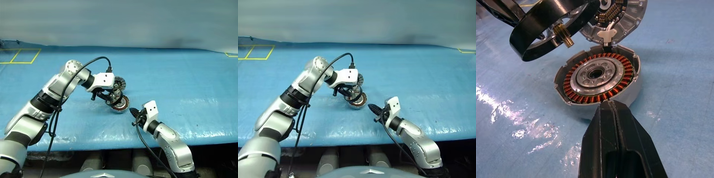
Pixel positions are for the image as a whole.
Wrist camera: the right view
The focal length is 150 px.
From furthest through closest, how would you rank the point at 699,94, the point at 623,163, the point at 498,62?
the point at 498,62 → the point at 699,94 → the point at 623,163

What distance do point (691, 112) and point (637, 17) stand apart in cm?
11.0

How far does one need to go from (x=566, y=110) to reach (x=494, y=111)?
12.7 centimetres

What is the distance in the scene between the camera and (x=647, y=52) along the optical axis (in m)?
0.204

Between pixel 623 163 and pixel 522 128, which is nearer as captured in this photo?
pixel 623 163

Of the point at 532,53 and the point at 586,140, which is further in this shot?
the point at 532,53

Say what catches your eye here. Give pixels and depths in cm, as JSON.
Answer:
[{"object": "motor housing", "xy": [595, 79], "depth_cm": 15.7}]

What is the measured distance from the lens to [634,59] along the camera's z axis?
15.7cm

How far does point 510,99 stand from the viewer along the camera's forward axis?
232 millimetres

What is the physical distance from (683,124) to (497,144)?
8.18 inches

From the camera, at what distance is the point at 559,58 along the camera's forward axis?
269 mm

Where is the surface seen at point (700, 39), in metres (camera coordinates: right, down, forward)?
(0.140, -0.065, 0.190)

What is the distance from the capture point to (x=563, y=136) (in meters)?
0.158

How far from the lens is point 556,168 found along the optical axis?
13.7 centimetres

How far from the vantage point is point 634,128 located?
70 millimetres

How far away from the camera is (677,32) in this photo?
0.214m

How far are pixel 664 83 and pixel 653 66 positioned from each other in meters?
0.031

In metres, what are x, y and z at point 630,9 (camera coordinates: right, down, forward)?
(0.040, -0.085, 0.156)
